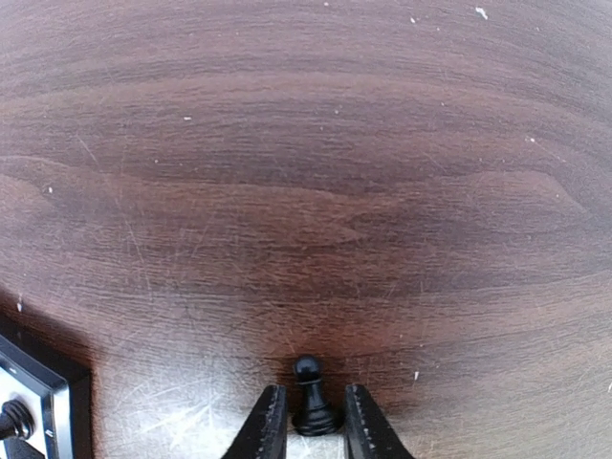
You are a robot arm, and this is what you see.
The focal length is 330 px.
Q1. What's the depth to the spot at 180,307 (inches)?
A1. Maybe 3.8 in.

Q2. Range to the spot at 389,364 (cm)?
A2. 9.5 cm, roughly.

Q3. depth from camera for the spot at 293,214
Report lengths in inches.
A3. The camera is 3.8 in from the spot at 293,214.

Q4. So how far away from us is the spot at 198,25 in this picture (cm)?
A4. Close to 9.8 cm.

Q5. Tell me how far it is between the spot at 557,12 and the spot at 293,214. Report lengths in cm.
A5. My estimate is 15.4 cm.

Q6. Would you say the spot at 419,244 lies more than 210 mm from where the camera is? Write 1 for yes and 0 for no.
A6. 0

